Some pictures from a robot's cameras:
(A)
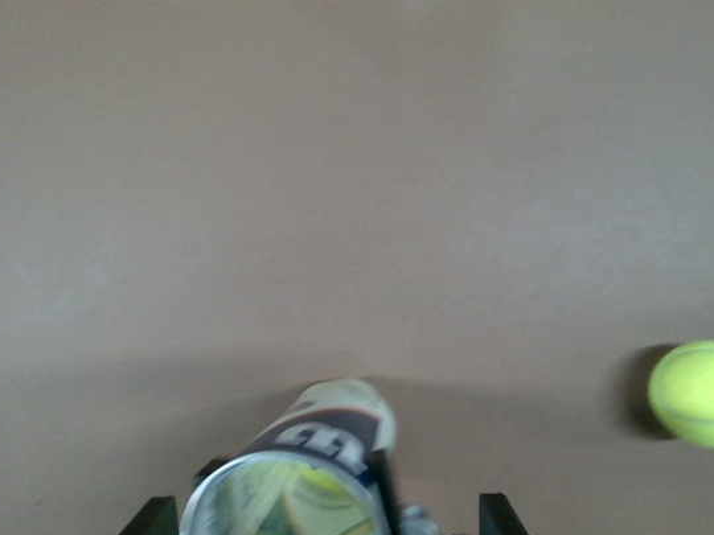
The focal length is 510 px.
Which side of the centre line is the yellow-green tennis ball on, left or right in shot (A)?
right
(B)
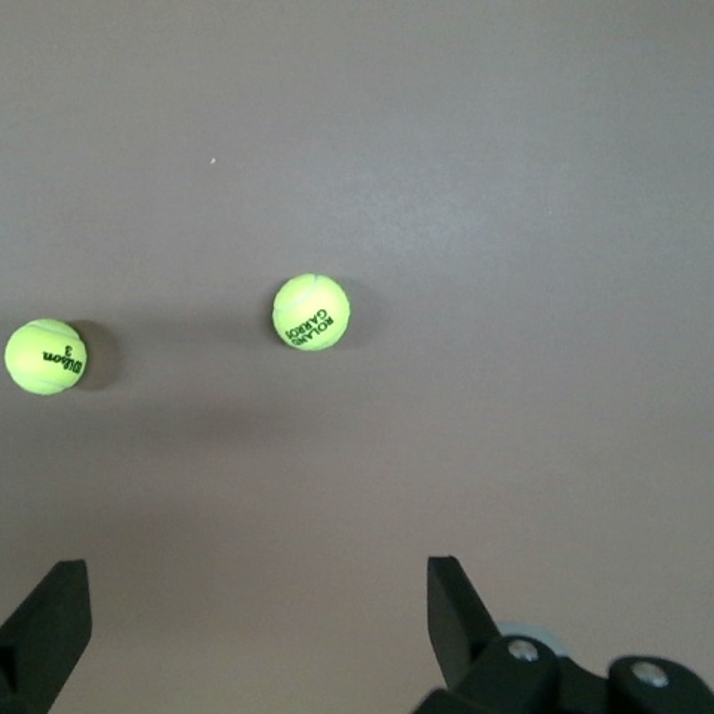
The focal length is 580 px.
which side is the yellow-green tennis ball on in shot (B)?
left
